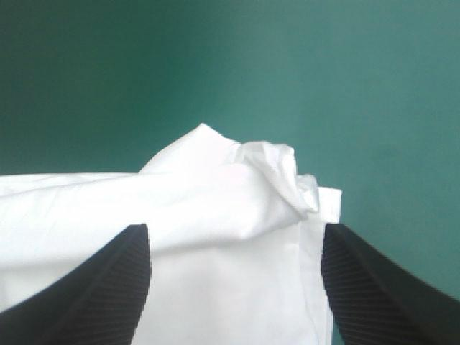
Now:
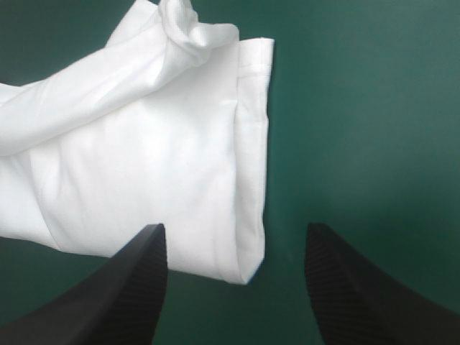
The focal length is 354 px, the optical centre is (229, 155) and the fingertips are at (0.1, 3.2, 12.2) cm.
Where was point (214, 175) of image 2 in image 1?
[295, 339]
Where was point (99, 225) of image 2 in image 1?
out of view
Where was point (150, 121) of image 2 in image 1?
[225, 272]
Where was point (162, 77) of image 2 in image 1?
[259, 232]
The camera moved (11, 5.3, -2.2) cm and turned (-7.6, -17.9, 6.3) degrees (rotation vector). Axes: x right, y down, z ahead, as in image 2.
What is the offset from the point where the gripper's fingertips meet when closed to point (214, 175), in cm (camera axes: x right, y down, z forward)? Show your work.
In image 1: (295, 339)
Lens distortion: small
With the camera's turn undone = (295, 339) rotated by (7.6, 17.9, -6.3) degrees = (432, 286)
Shift in x = 432 - 214 = 218 px
Pixels from centre = 432 - 229 = 203 px
Depth = (focal length · move right - pixels from centre · move ahead) / shift = (354 · 11 - 203 · (-2.2)) / 218 = (3894 - (-446.6)) / 218 = 4340.6 / 218 = 19.9 cm
Right of the camera = (x - centre x) · depth / focal length = (214 - 229) · 19.9 / 354 = -0.8 cm
Down from the camera = (y - centre y) · depth / focal length = (175 - 155) · 19.9 / 354 = 1.1 cm
From the fingertips = (right, down, depth) - fingertips = (-0.8, 1.1, 19.9) - (0.1, 3.2, 12.2) = (-0.9, -2.1, 7.7) cm
Between the fingers? no
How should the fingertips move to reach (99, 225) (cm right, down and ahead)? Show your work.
In image 1: out of view, so can't triangulate
Estimated depth ≈ 23.2 cm
Right of the camera = (x - centre x) · depth / focal length = (99 - 229) · 23.2 / 354 = -8.5 cm
Down from the camera = (y - centre y) · depth / focal length = (225 - 155) · 23.2 / 354 = 4.6 cm
From the fingertips = (right, down, depth) - fingertips = (-8.5, 4.6, 23.2) - (0.1, 3.2, 12.2) = (-8.6, 1.4, 11.0) cm
Between the fingers? no
